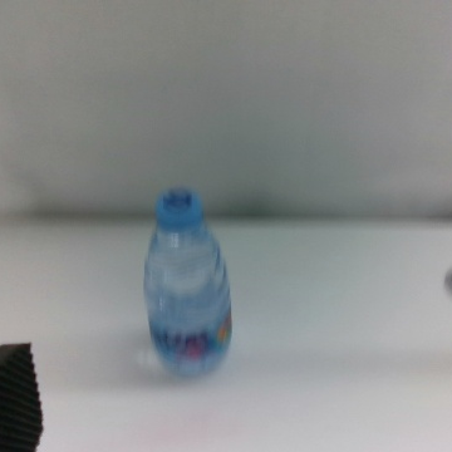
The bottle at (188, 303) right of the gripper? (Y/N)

N.

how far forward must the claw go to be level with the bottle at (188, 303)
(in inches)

9.9 inches.

